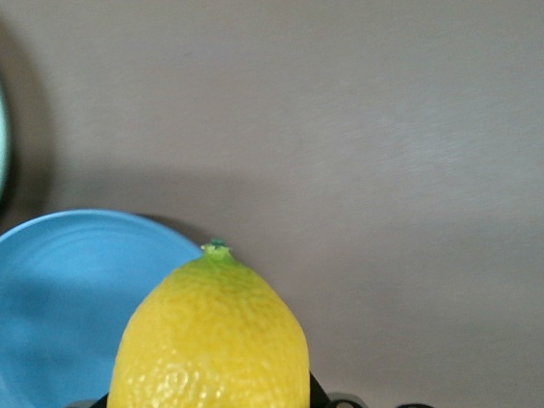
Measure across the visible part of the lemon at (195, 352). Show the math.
Real size ≈ 5.9 cm
Edge pixels: (117, 352), (308, 352)
Size in pixels = 308 − 117 = 191 px
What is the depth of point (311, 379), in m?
0.126
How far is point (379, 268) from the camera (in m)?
0.238
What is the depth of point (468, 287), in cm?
23.7
